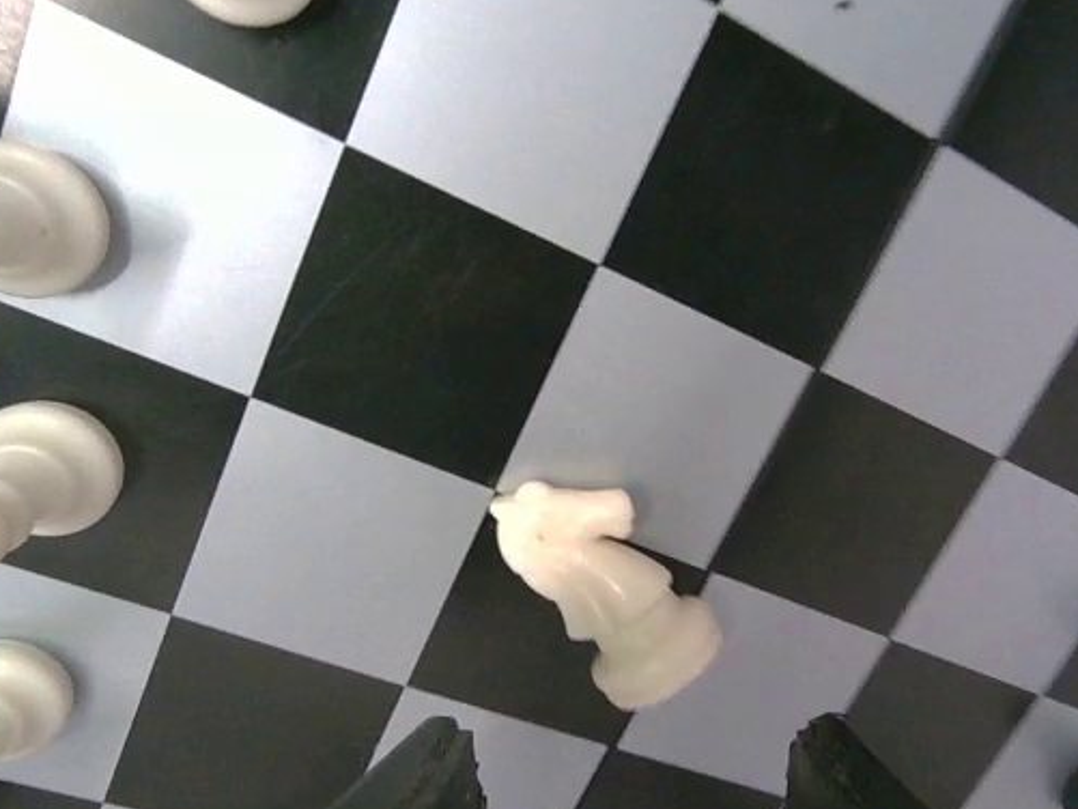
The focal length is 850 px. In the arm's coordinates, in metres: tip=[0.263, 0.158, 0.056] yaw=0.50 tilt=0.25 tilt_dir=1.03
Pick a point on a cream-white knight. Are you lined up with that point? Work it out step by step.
Cream-white knight: pixel (562, 536)
Where the gripper would land: (611, 696)
Offset right in the image: about -0.005 m
Offset up in the image: about 0.020 m
Image right, in the arm's axes = (cos(yaw), sin(yaw)) = (cos(0.50), sin(0.50)) = (0.878, 0.479)
Image up, in the arm's axes = (-sin(yaw), cos(yaw)) = (-0.479, 0.878)
Move = offset right * image right + offset up * image up = -0.005 * (0.878, 0.479) + 0.020 * (-0.479, 0.878) = (-0.014, 0.015) m
Target = tip + move = (0.263, 0.158) + (-0.014, 0.015) = (0.249, 0.173) m
Distance to move = sqrt((-0.014)^2 + 0.015^2) = 0.021 m
Lined up (within 0.02 m)? 0.021 >= 0.02, so no
